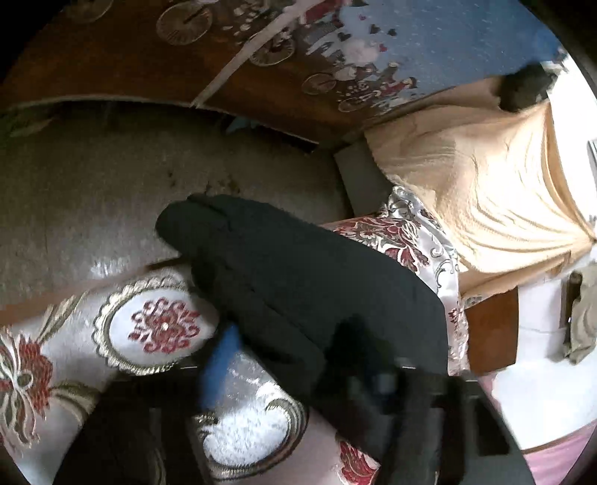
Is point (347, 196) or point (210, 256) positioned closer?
point (210, 256)

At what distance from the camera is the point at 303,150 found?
920 millimetres

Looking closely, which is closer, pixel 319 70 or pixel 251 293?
pixel 251 293

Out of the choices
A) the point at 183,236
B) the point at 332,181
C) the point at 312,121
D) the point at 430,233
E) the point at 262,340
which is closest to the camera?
the point at 262,340

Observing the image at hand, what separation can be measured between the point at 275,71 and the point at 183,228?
0.454 m

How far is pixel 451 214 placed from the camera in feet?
2.732

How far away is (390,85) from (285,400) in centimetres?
72.3

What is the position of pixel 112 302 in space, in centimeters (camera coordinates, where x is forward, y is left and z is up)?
(10.6, 11.1, -2.6)

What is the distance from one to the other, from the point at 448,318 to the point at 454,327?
4.7cm

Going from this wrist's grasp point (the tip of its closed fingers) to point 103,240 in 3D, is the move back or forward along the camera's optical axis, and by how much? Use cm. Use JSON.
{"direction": "forward", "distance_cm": 21.7}

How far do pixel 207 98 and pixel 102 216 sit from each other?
1.141ft

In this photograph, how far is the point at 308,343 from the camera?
0.103 meters

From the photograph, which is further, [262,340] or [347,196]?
[347,196]

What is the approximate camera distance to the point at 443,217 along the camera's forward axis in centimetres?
83.8

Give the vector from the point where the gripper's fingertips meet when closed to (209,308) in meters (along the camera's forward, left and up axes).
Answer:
(0.009, 0.055, 0.003)

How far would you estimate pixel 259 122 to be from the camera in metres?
0.587

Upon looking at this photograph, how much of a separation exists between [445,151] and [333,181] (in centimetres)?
57.3

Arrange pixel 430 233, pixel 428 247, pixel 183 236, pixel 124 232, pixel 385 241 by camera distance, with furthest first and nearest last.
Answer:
pixel 124 232 → pixel 430 233 → pixel 428 247 → pixel 385 241 → pixel 183 236

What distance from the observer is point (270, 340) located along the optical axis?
3.90 inches

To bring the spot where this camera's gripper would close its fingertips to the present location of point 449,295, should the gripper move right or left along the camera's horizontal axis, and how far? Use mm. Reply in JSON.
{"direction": "right", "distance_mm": 273}

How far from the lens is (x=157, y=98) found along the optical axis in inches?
12.90

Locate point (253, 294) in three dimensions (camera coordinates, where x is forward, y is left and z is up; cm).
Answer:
(10.9, 2.0, -1.6)

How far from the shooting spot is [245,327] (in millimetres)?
102

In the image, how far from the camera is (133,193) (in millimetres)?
406

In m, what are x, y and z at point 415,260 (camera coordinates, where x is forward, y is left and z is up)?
(0.263, -0.153, 0.000)

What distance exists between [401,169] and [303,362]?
1.028 metres

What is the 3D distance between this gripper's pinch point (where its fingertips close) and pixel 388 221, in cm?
24.6
